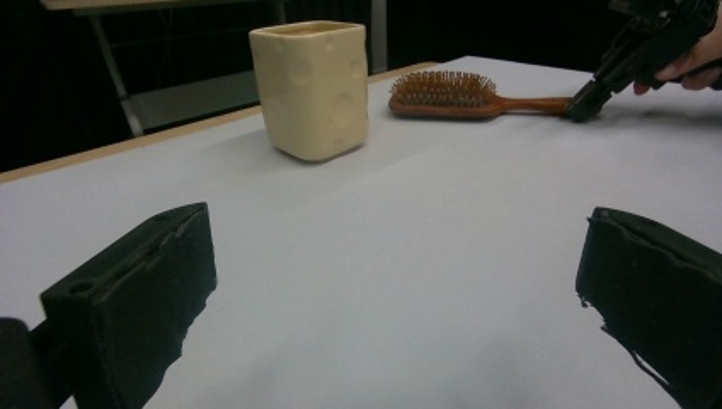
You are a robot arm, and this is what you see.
Estimate how far from the lens the brown wooden hairbrush seen at <435, 94> is.
A: 0.89 meters
B: 0.20 meters
C: 0.42 meters
-> C
distance camera the cup seen at <309, 53>
A: 0.29 meters
B: 0.43 meters
-> A
narrower than 0.052 meters, the cup seen at <309, 53>?
A: Yes
B: No
-> B
